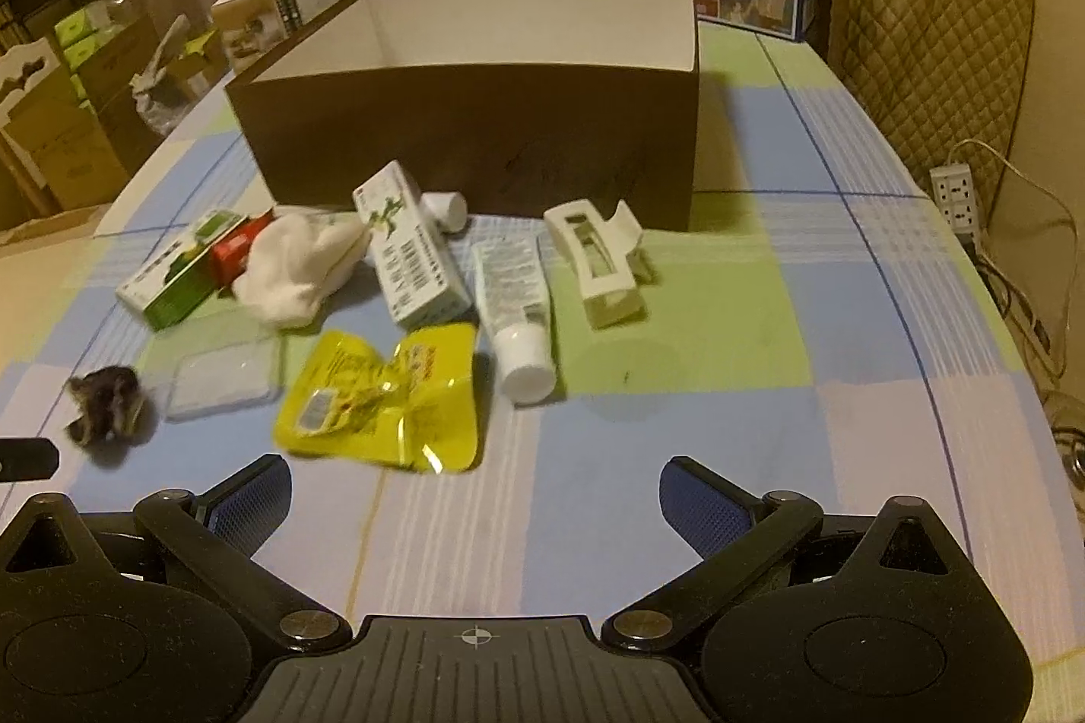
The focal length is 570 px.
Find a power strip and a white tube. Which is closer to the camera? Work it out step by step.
Power strip: pixel (952, 181), depth ≈ 62.7 cm
White tube: pixel (512, 290), depth ≈ 33.4 cm
Depths: 33.4 < 62.7
Closer to the camera: white tube
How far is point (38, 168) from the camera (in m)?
1.105
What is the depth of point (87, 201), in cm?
116.0
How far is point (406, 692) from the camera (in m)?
0.047
